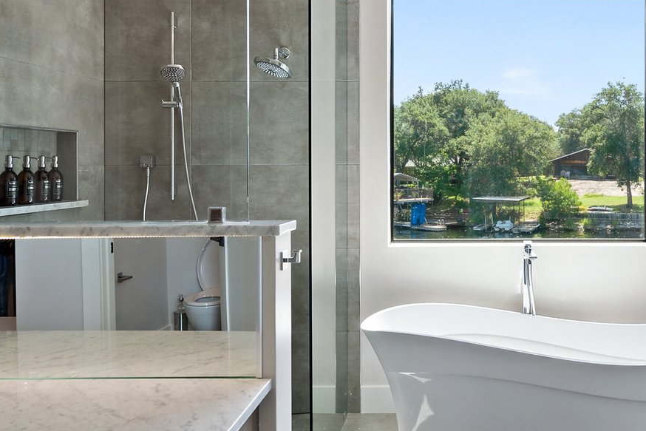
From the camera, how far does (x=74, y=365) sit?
2034mm

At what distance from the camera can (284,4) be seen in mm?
2574

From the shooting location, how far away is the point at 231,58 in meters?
2.17

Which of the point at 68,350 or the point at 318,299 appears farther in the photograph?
the point at 318,299

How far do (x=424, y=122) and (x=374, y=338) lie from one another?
4.72 feet

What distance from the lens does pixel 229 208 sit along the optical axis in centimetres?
215

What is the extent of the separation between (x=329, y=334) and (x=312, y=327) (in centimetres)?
41

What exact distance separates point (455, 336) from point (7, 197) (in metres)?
1.95

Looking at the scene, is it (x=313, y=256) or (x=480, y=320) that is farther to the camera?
(x=480, y=320)

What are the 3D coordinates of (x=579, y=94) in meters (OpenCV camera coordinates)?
(1.43, -0.68, 3.68)

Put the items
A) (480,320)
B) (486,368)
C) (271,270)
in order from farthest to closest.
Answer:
(480,320)
(486,368)
(271,270)

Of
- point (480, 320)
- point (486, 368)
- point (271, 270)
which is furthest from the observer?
point (480, 320)

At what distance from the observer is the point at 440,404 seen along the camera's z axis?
282 centimetres

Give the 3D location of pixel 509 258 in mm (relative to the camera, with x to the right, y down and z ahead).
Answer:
(1008, 232, 3637)

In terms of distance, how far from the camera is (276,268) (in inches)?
75.6

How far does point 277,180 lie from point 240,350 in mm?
746

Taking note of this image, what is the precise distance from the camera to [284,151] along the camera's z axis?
8.53 ft

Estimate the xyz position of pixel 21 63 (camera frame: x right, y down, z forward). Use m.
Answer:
(-0.89, -0.47, 2.36)

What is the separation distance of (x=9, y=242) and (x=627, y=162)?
2.98 metres

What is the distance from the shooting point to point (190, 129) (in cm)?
215

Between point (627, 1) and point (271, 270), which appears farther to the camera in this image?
point (627, 1)

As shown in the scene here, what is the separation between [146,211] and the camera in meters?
2.17

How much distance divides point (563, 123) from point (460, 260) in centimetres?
97
